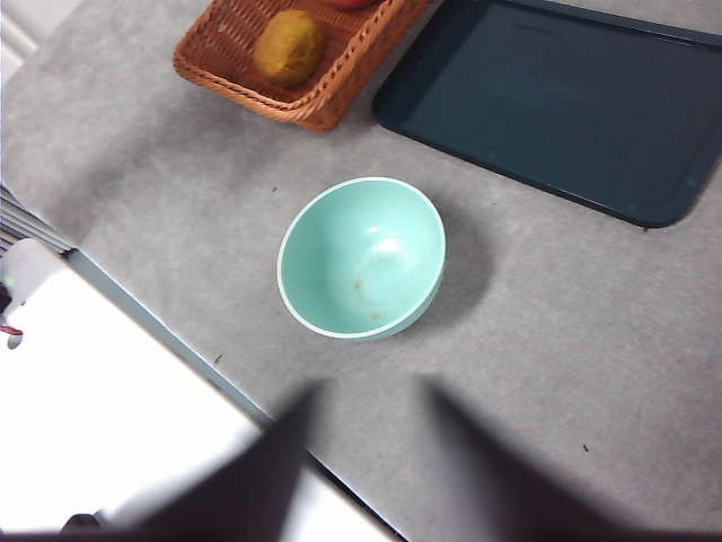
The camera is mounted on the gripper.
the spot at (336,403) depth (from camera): 36.4 cm.
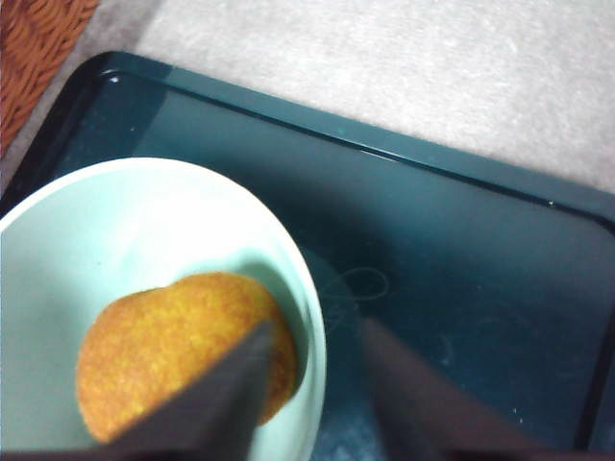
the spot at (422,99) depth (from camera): 18.5 cm.
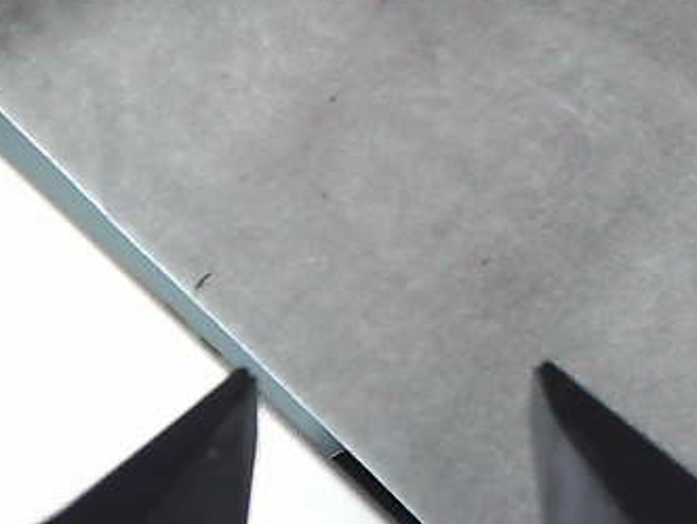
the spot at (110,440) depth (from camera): 38.0 cm.
